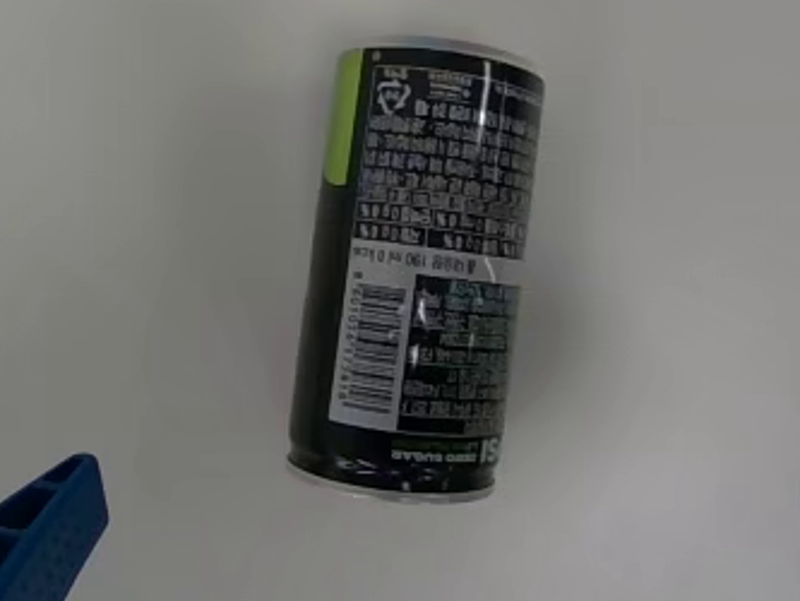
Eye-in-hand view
* **longest extent of the can at (426, 193):** 100 mm
* **measured depth of the can at (426, 193):** 210 mm
* **estimated width of the can at (426, 193):** 49 mm
